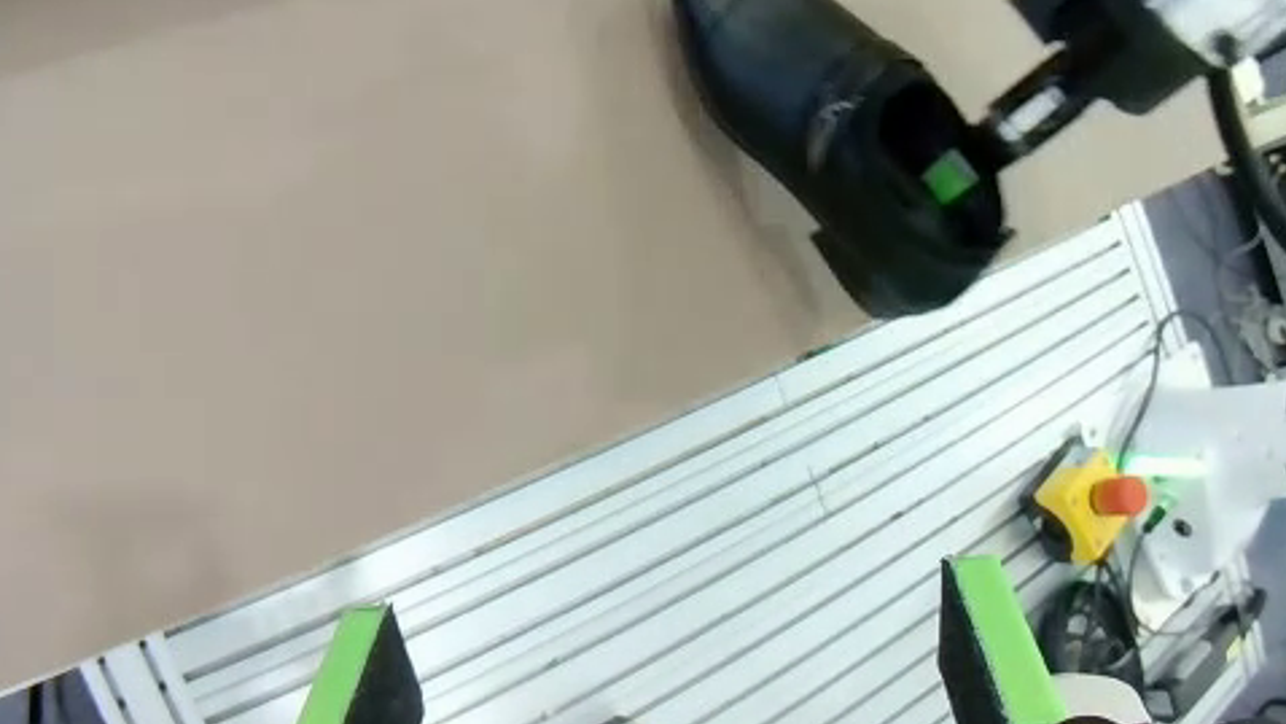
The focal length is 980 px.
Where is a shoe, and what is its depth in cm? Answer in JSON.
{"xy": [821, 98], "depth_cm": 49.9}
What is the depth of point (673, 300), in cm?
55.3
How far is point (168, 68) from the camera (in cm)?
44.1
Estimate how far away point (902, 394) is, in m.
0.79
